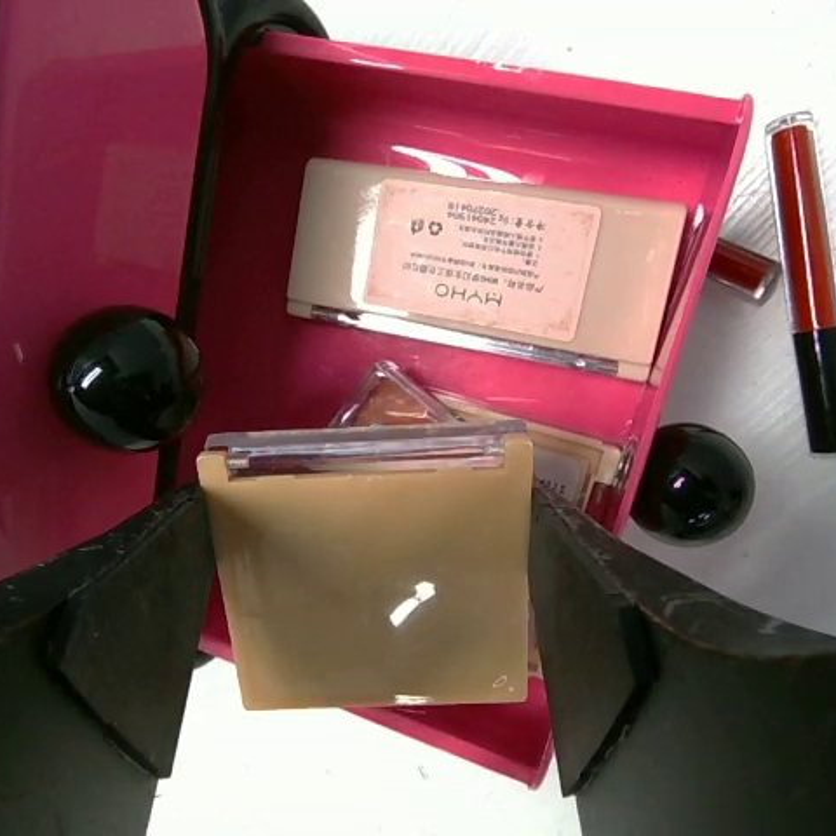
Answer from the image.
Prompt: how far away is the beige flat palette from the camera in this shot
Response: 0.184m.

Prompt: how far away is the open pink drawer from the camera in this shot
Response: 0.174m.

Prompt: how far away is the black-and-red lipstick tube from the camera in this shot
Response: 0.207m.

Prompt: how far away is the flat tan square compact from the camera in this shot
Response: 0.139m.

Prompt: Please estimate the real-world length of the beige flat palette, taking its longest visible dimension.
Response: 0.105m.

